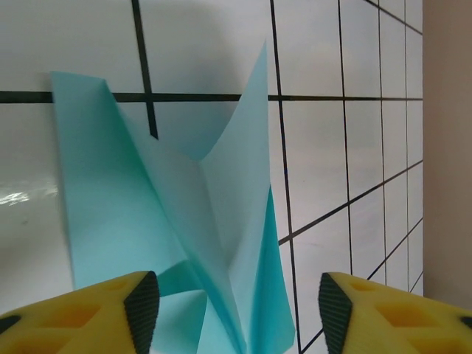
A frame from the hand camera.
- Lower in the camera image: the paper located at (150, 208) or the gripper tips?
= The gripper tips
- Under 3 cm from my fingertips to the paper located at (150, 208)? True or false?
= False
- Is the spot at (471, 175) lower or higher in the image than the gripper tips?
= Higher
